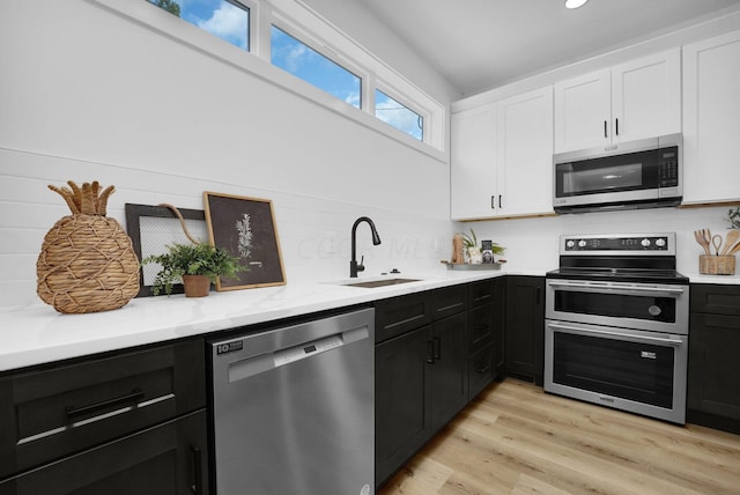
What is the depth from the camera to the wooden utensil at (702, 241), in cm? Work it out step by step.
Opposite edges: (704, 228), (704, 254)
Real size across the view ≈ 18.8 cm
Size in the image = 254 - 228 = 26 px
Focal length ≈ 330 px
Depth = focal length · real size / size in the image = 330 · 18.8 / 26 = 238.6 cm
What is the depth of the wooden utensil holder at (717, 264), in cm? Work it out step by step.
Opposite edges: (698, 264), (736, 264)
Real size across the view ≈ 26.0 cm
Size in the image = 736 - 698 = 38 px
Depth = focal length · real size / size in the image = 330 · 26.0 / 38 = 225.8 cm
